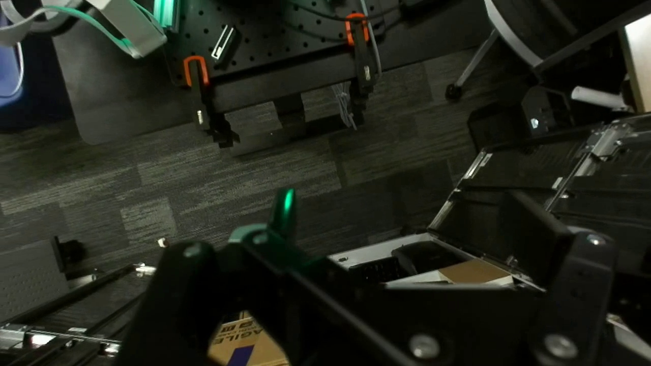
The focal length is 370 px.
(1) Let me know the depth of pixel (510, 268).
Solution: 37.3 inches
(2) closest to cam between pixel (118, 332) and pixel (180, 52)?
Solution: pixel (180, 52)
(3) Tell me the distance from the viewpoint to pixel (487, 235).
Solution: 44.6 inches
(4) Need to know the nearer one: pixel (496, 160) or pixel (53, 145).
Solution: pixel (496, 160)
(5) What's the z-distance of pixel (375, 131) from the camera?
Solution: 70.8 inches
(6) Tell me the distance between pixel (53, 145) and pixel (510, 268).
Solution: 77.6 inches
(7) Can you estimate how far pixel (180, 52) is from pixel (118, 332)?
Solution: 31.4 inches
